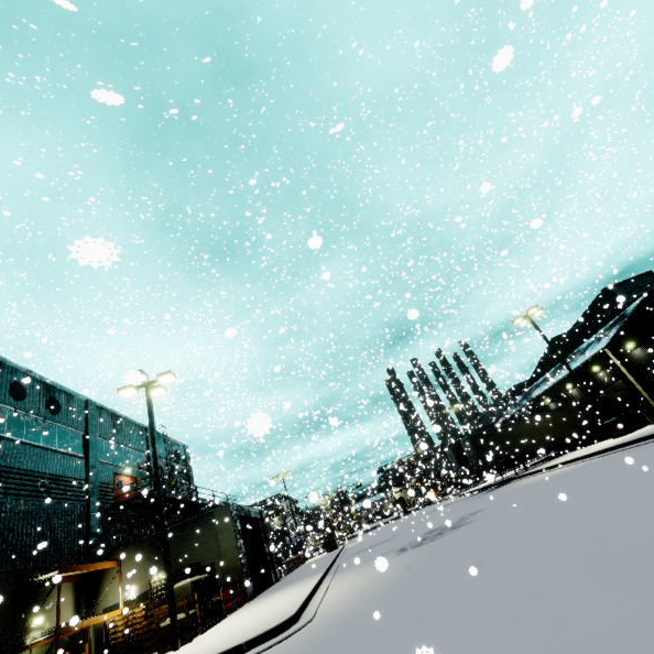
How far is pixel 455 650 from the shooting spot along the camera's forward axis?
12.4 feet

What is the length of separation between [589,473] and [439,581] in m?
10.1

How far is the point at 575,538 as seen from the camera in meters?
5.92

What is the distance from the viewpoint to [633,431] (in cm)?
2087

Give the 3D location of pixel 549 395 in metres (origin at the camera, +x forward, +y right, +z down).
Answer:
(42.31, 26.92, 8.36)

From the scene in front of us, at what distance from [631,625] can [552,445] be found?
32.6m

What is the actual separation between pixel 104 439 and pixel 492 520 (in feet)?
82.8

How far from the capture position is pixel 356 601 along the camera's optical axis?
8534 millimetres

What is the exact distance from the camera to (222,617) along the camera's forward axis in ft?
48.8

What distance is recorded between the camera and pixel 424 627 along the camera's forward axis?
4872mm

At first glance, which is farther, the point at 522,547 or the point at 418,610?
the point at 522,547

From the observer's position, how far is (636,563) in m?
3.97

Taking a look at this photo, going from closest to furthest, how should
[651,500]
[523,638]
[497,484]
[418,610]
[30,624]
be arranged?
[523,638] < [418,610] < [651,500] < [30,624] < [497,484]

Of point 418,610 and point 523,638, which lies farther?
point 418,610

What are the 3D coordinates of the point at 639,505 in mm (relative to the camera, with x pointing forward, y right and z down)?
(6228, 5558, 3192)

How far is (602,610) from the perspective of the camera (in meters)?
3.28

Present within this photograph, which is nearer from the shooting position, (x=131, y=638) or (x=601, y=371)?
(x=131, y=638)

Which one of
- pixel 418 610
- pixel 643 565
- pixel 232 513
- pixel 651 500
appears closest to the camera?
pixel 643 565

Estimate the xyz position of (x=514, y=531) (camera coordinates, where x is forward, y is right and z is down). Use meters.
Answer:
(8.74, 4.68, 5.10)

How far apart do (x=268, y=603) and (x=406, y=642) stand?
1159cm

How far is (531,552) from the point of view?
6244mm

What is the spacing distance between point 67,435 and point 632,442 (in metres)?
30.8

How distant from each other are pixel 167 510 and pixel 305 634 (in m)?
25.9
